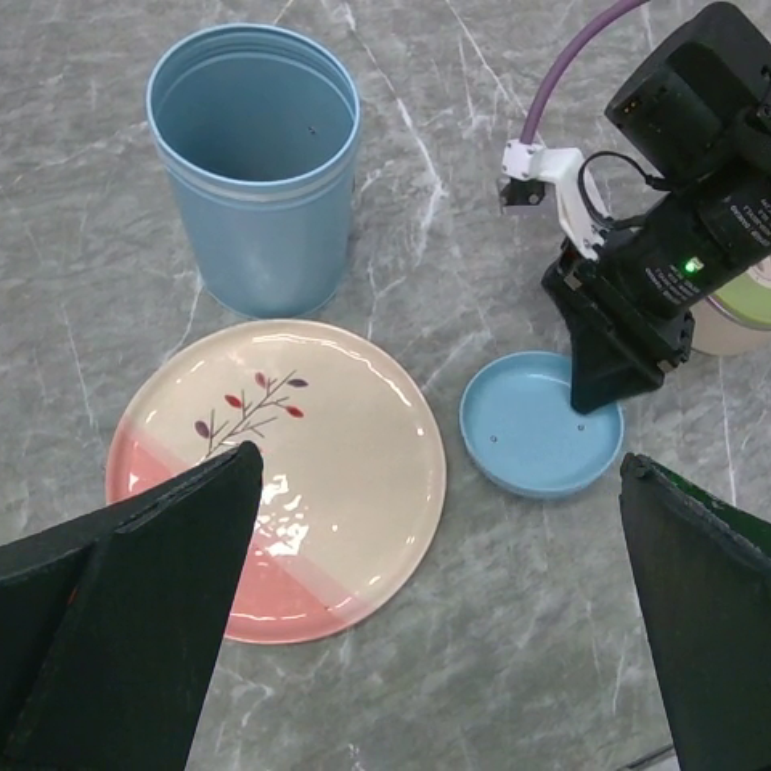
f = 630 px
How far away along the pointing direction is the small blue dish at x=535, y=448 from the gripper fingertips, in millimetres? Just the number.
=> 171
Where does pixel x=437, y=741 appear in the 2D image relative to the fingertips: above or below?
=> below
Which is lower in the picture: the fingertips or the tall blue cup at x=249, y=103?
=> the fingertips
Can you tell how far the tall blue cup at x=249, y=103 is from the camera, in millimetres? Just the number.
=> 382
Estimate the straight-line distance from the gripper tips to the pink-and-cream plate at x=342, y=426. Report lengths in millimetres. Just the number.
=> 287
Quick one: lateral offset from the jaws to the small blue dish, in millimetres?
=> 55 right
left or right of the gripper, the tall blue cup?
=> left
